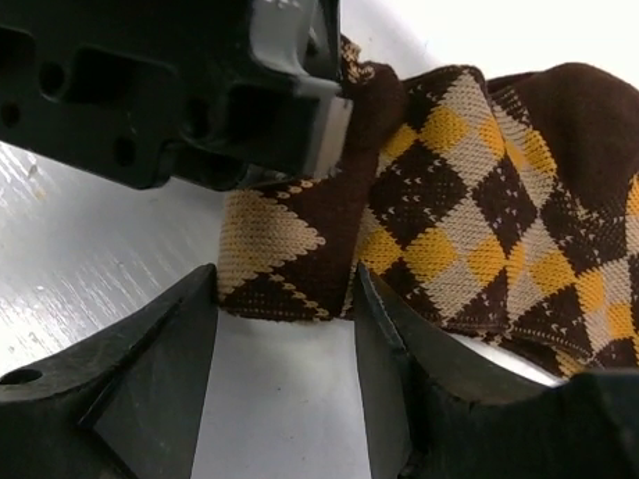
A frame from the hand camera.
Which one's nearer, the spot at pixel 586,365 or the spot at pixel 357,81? the spot at pixel 357,81
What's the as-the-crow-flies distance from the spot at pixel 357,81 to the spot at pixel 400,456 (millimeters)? 94 millimeters
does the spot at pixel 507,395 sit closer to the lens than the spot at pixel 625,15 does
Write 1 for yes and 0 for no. 1
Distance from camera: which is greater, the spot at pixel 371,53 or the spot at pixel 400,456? the spot at pixel 371,53
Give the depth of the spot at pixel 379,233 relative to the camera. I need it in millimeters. 152 millimeters
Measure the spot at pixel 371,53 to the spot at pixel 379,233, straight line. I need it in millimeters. 63 millimeters
